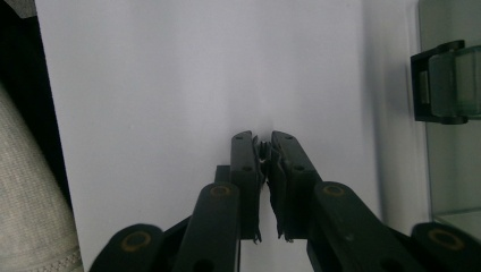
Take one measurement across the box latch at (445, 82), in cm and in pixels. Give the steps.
Physical size ≈ 2.6 cm
Edges: (445, 43), (445, 124)
Size in pixels = 124 - 43 = 81 px
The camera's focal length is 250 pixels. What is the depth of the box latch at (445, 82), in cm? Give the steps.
Depth = focal length × physical size / size in pixels = 250 × 2.6 / 81 = 8.0 cm
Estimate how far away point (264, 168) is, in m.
0.092
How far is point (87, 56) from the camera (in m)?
0.109
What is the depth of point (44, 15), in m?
0.107
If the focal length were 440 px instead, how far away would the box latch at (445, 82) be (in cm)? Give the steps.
Depth = focal length × physical size / size in pixels = 440 × 2.6 / 81 = 14.1 cm
